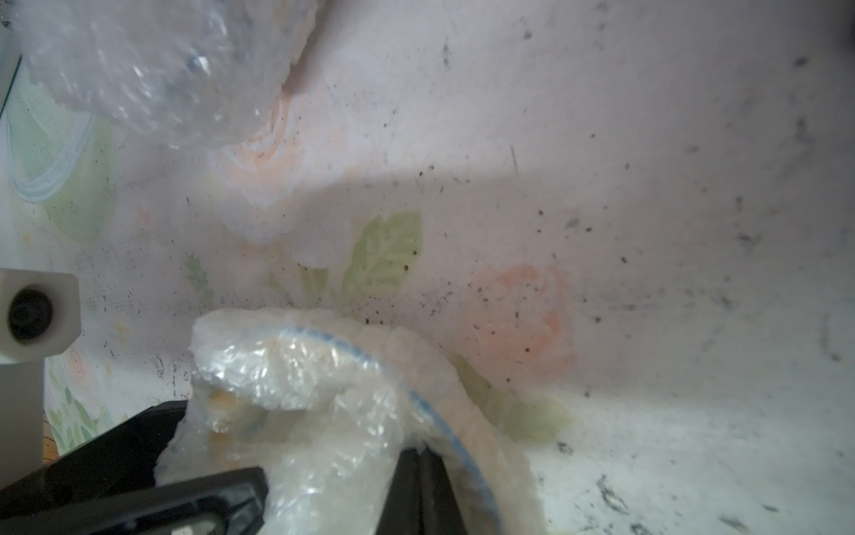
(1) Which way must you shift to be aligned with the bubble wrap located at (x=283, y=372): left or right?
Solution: left
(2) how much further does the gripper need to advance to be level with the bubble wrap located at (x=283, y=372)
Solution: 0.021 meters
